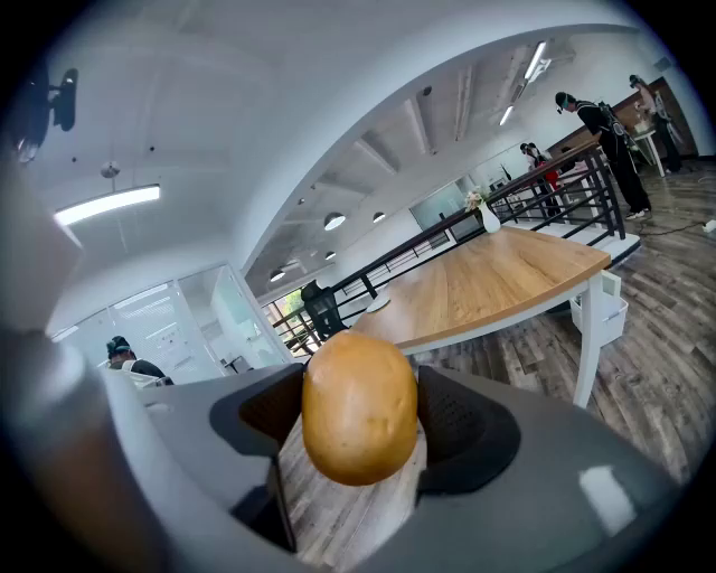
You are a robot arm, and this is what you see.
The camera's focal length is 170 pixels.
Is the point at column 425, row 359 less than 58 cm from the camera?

No.

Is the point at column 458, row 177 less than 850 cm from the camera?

Yes.

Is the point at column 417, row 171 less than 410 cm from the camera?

No.

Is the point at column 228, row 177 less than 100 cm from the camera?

No.

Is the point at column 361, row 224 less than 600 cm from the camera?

No.

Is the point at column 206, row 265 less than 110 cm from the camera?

No.

